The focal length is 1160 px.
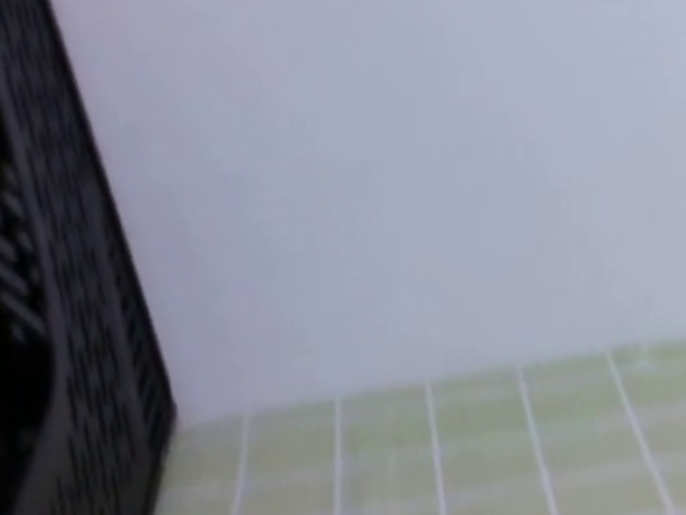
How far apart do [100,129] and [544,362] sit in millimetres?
234

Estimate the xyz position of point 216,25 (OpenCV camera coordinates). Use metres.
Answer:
(-0.054, -0.099, 0.498)

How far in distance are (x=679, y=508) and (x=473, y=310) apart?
14.2 centimetres

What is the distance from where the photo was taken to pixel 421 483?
494mm

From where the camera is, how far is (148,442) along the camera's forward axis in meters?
0.515

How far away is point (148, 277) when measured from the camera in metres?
0.543

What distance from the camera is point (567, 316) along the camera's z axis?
0.556m

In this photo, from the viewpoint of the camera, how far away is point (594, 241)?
0.541 metres

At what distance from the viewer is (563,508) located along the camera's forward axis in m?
0.465

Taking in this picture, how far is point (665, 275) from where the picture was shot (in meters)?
0.549

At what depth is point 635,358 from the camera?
0.550 meters

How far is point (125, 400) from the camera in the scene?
490 millimetres

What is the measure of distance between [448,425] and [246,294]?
11.2 centimetres

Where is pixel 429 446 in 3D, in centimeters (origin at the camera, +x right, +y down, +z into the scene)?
(3.8, 8.4, 51.7)

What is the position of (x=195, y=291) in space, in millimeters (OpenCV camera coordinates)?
(-68, 16, 546)

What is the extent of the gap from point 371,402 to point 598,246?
13.1cm

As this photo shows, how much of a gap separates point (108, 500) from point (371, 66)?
0.210 meters

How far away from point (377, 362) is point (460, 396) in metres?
0.045
